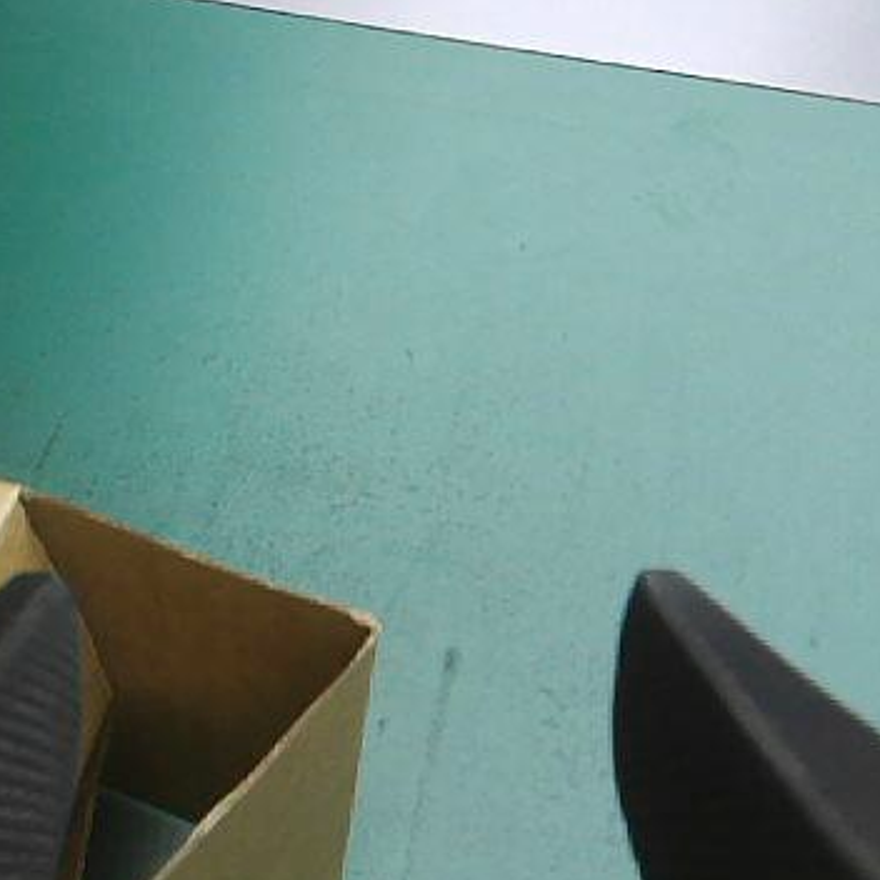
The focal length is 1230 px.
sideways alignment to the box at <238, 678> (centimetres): 3 to the left
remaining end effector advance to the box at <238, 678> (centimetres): 21
